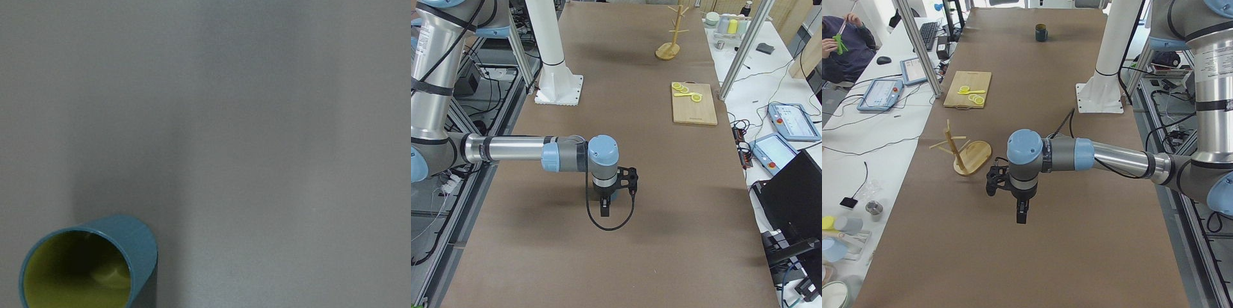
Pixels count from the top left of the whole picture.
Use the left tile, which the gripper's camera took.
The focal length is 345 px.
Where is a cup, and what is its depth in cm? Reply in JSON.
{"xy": [83, 284], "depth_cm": 32.2}
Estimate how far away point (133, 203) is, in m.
0.345
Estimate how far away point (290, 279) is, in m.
0.350
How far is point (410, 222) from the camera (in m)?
0.354
